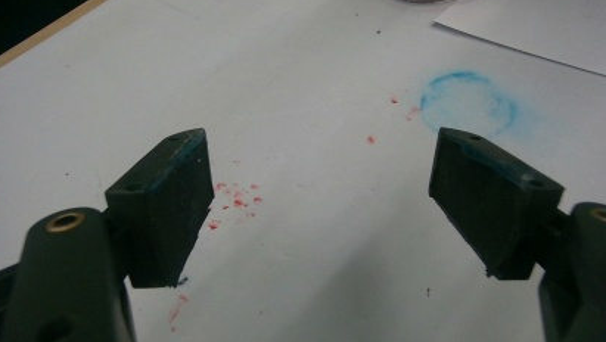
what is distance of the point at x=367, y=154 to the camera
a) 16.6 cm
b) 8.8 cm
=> a
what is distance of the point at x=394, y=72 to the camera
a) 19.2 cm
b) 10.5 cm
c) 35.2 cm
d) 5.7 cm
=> a
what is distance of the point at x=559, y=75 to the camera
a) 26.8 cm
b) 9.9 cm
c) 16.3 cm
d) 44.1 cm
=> c
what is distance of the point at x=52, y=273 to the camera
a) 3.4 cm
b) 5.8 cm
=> b
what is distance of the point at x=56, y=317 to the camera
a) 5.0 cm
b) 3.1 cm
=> a
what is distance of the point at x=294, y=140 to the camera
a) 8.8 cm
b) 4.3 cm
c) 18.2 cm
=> c
